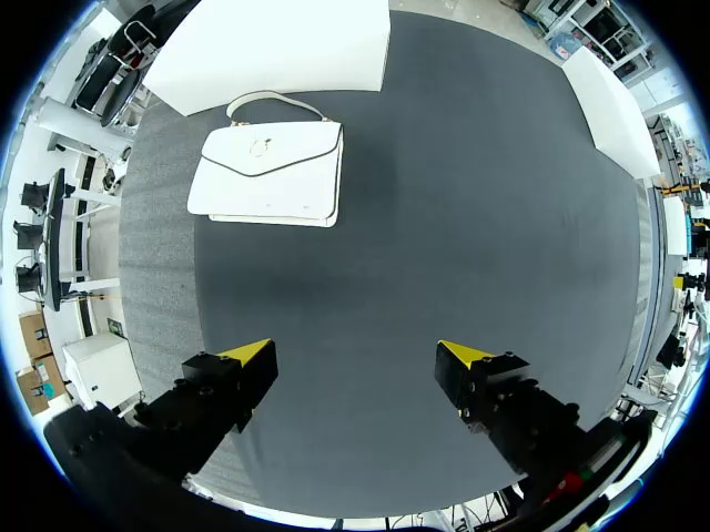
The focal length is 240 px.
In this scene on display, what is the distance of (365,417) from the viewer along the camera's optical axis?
328 millimetres

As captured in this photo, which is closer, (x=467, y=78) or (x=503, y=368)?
(x=503, y=368)

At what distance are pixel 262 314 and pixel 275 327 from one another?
1.09 inches

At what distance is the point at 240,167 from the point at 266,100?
0.17 m

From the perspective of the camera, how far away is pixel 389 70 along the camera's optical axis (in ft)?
0.99

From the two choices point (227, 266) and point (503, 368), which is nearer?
point (503, 368)

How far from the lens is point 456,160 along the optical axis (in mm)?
310

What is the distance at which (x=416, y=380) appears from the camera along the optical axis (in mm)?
324

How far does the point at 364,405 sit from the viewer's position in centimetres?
32.7

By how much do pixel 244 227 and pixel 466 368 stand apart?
0.33 m

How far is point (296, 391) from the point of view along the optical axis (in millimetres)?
327

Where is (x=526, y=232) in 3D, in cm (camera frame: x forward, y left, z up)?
(31.3, -28.6, 5.3)

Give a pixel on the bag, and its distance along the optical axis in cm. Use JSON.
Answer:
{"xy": [270, 174], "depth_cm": 24.7}

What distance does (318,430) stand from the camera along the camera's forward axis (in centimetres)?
33.0

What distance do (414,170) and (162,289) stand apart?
1.557 feet

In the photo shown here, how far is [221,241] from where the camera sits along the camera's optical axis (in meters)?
0.32

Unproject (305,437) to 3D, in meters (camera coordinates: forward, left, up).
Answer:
(0.331, 0.088, -0.311)

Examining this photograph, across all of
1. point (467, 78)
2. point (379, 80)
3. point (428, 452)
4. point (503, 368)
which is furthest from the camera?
point (428, 452)
